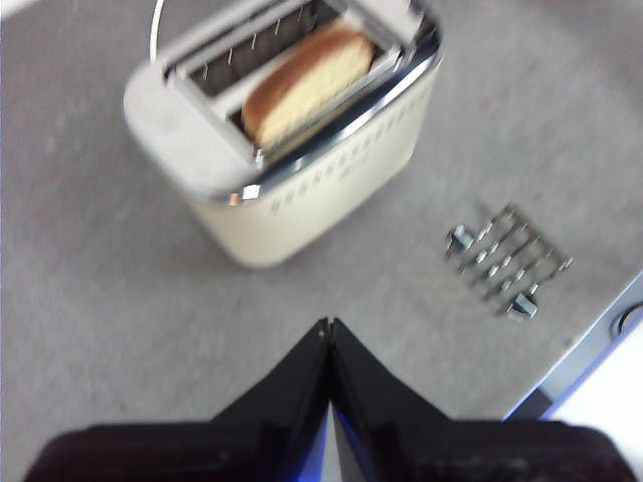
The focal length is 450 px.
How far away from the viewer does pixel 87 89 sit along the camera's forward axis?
0.568 meters

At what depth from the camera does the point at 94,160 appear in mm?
534

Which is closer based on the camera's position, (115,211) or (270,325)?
(270,325)

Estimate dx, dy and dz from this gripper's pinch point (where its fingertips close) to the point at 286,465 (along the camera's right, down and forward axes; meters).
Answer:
(-0.008, 0.005, -0.051)

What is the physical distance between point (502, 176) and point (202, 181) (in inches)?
13.86

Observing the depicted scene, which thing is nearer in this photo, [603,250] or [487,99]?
[603,250]

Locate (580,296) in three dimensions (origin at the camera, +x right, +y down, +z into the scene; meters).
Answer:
(0.260, 0.057, 0.475)

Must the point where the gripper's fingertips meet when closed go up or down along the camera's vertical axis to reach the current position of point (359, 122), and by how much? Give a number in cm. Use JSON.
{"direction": "up", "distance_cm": 11.9}

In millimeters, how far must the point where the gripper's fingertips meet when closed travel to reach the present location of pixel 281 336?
349

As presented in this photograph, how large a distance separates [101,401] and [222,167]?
27.7 cm

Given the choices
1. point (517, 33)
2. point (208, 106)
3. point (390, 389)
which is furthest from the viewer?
point (517, 33)

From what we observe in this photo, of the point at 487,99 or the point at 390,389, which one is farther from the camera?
the point at 487,99

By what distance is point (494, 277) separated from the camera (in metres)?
0.482

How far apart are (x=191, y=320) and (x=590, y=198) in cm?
45.4

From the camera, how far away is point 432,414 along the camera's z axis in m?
0.080

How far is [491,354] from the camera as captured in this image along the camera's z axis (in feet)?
1.494

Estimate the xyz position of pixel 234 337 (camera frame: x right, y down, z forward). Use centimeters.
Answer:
(-9.6, 9.8, 46.2)

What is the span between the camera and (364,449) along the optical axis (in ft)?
0.251

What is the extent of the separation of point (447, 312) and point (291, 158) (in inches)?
9.66

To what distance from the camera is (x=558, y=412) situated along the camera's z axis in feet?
1.463

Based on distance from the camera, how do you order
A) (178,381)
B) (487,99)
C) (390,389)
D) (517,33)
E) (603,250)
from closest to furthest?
(390,389)
(178,381)
(603,250)
(487,99)
(517,33)

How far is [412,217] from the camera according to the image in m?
0.506

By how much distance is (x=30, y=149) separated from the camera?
0.539 meters

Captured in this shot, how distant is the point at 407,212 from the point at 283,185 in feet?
0.702

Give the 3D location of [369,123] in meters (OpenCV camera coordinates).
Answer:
(0.031, -0.091, 0.348)

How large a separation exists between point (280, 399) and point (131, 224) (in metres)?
0.472

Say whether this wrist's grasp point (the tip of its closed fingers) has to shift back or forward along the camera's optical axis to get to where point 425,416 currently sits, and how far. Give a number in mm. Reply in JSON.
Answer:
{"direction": "back", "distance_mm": 44}
